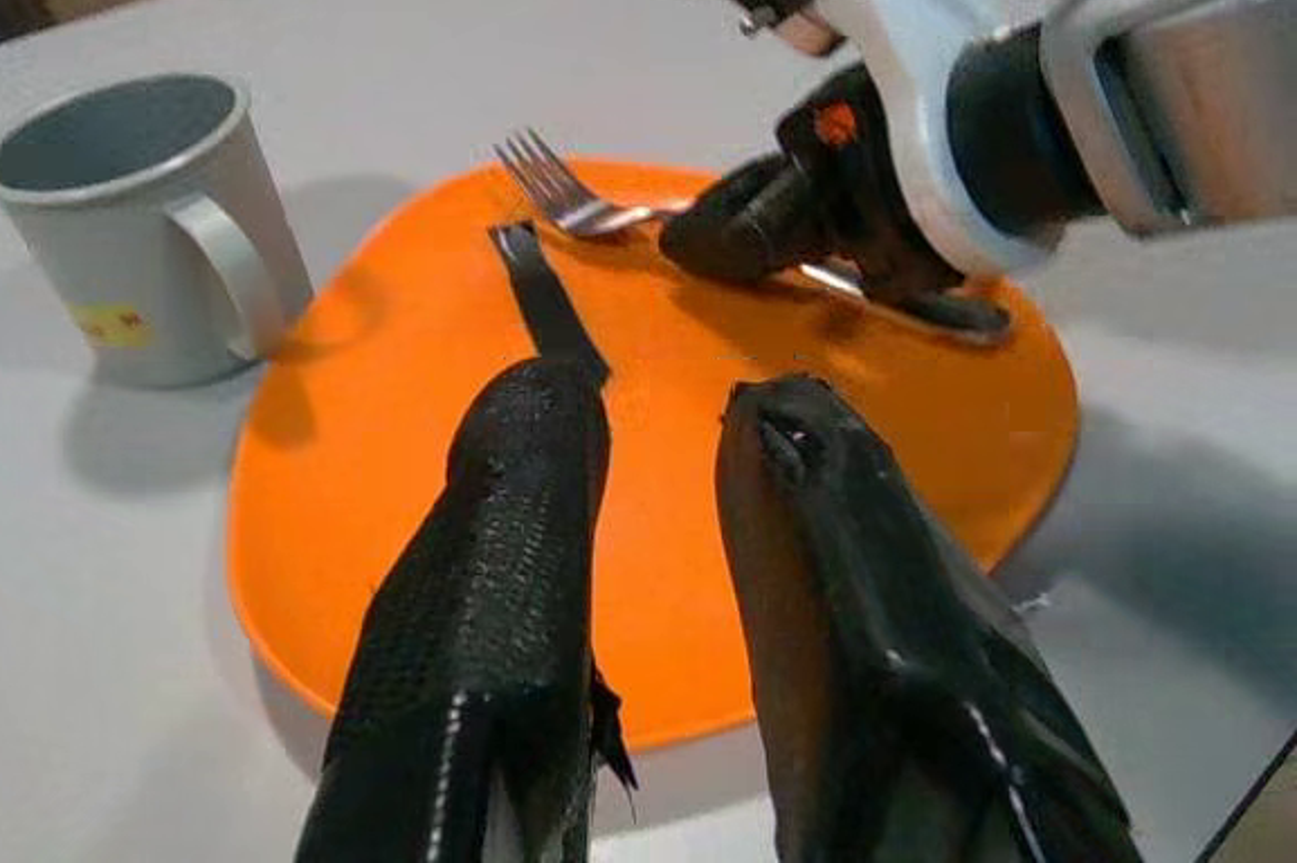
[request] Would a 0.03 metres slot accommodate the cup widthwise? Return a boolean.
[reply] false
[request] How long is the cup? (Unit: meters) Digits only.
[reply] 0.104
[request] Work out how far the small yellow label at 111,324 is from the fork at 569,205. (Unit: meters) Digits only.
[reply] 0.153
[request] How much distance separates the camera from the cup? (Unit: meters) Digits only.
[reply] 0.249
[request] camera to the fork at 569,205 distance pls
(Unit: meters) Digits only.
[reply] 0.327
